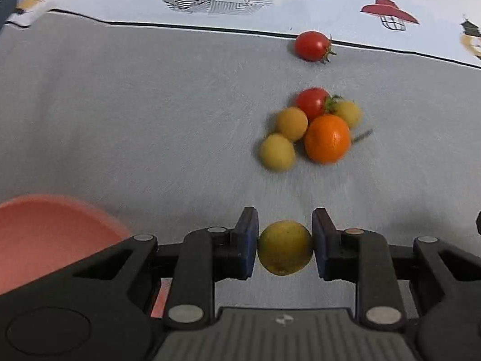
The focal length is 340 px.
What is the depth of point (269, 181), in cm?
26.3
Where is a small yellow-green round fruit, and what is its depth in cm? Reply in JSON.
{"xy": [284, 243], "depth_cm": 12.4}
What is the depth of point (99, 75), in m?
0.280
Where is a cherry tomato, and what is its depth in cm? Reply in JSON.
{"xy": [312, 44], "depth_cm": 31.7}
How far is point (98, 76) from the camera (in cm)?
27.9
